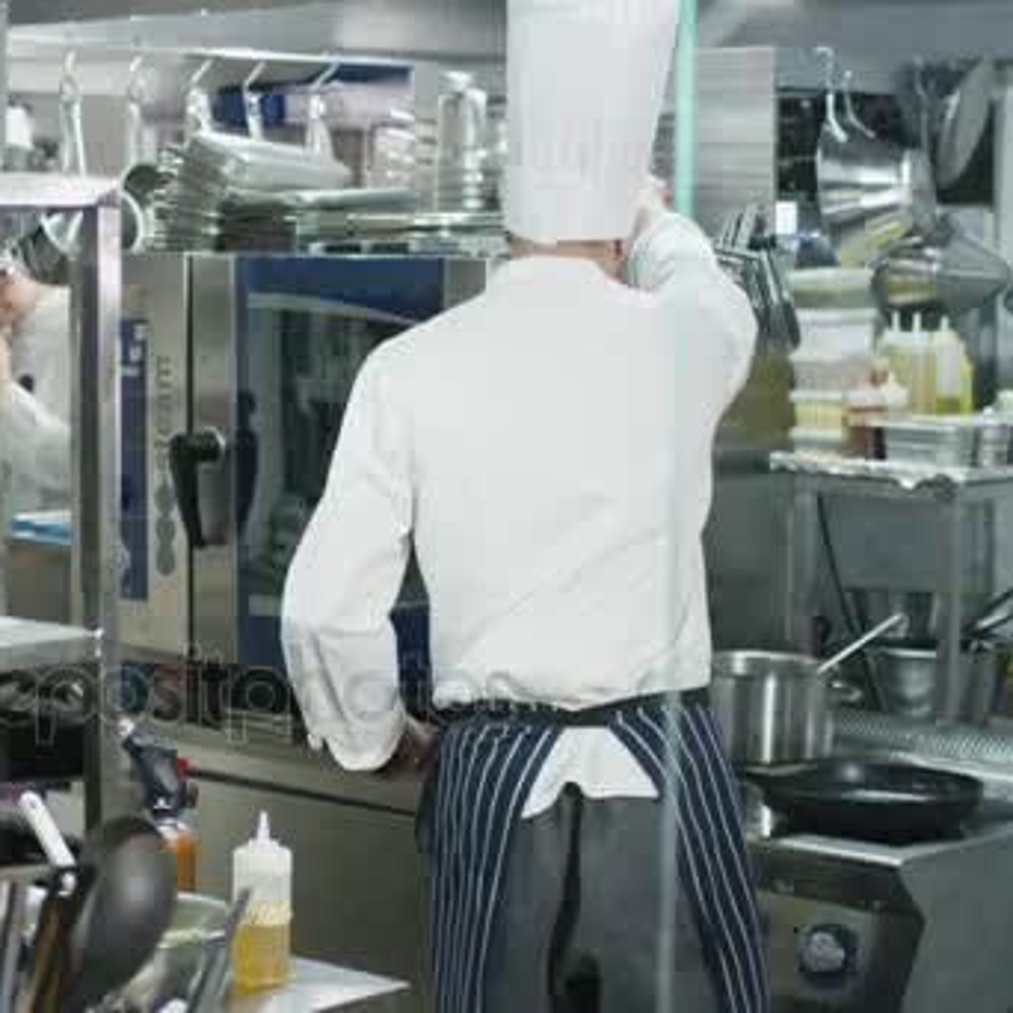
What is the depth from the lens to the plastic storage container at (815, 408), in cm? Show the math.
Edge pixels: (792, 408), (845, 408)
Actual span across the line of sight ≈ 7.0 cm
Span in the image = 845 - 792 = 53 px
Focal length ≈ 2460 px
Depth = focal length · actual span / span in the image = 2460 · 7.0 / 53 = 324.9 cm
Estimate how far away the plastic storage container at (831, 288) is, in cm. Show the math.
Edge pixels: (791, 291), (871, 286)
Actual span across the line of sight ≈ 11.1 cm
Span in the image = √((871 - 791)² + (291 - 286)²) = 80 px
Depth = focal length · actual span / span in the image = 2460 · 11.1 / 80 = 341.3 cm
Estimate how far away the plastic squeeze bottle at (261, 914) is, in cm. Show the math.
Edge pixels: (263, 810), (260, 993)
Actual span across the line of sight ≈ 15.3 cm
Span in the image = √((263 - 260)² + (993 - 810)²) = 183 px
Depth = focal length · actual span / span in the image = 2460 · 15.3 / 183 = 205.7 cm
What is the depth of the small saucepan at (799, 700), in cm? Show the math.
Edge pixels: (712, 664), (902, 624)
Actual span across the line of sight ≈ 23.0 cm
Span in the image = √((902 - 712)² + (664 - 624)²) = 194 px
Depth = focal length · actual span / span in the image = 2460 · 23.0 / 194 = 291.6 cm
